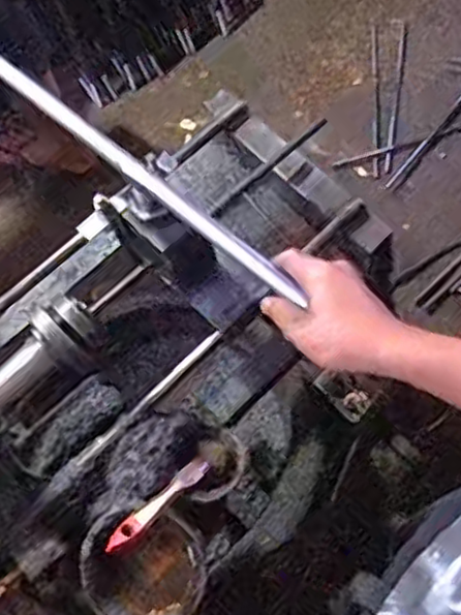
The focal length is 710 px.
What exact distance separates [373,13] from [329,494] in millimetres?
1304

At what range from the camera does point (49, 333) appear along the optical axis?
738 mm

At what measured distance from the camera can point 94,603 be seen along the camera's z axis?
754 millimetres

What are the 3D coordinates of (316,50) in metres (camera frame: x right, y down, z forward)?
(0.229, -0.679, 1.798)

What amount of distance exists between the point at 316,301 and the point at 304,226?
0.36 meters

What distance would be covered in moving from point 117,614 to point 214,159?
54.1cm

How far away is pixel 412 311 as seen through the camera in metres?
1.51

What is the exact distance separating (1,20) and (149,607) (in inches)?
53.63

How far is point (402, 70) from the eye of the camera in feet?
5.91

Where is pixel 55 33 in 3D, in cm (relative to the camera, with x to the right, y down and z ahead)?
(-41.0, -65.3, 168.3)

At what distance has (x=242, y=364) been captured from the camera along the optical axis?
85.5 cm

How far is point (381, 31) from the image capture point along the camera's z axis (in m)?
1.82

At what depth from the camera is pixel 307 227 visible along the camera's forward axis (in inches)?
35.26

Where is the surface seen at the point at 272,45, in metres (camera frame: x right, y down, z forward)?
(0.112, -0.688, 1.802)

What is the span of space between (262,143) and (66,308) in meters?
0.32

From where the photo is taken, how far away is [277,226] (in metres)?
0.91

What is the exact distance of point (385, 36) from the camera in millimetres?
1806
